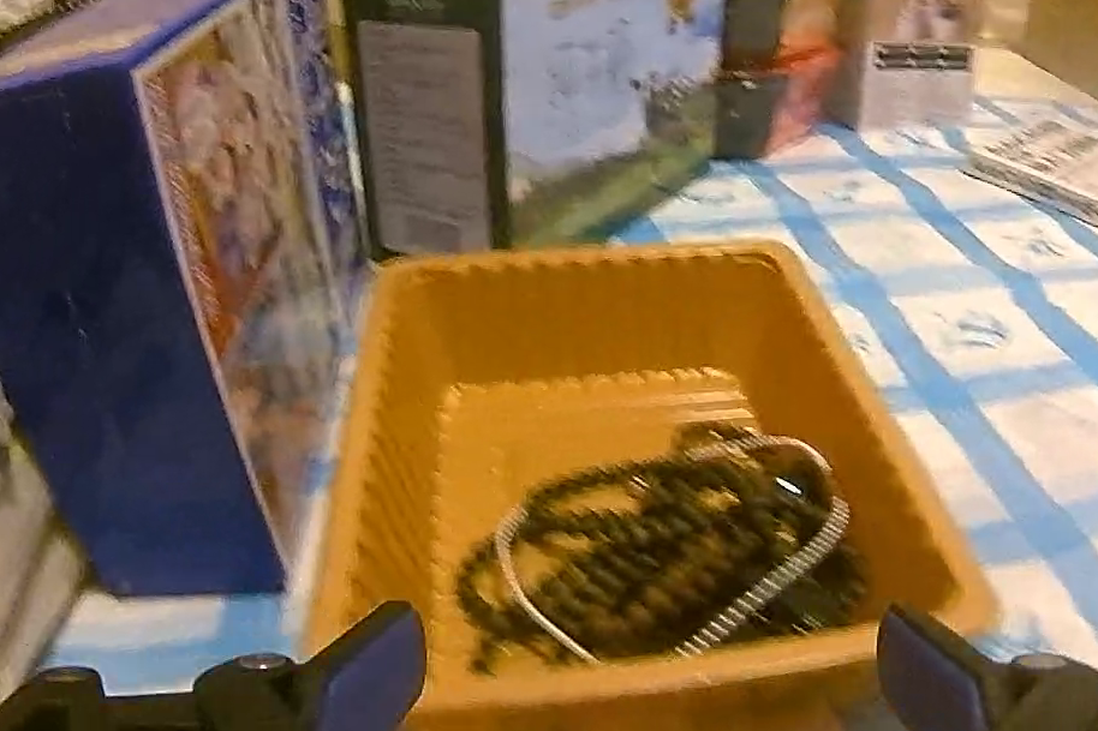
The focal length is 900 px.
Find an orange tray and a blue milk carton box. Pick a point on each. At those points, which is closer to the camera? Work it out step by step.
Orange tray: pixel (505, 371), depth: about 46.0 cm
Blue milk carton box: pixel (144, 181), depth: about 23.9 cm
Comparison: 23.9 < 46.0
Closer: blue milk carton box
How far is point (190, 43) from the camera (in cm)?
26.4
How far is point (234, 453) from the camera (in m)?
0.30
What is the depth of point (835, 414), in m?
0.37
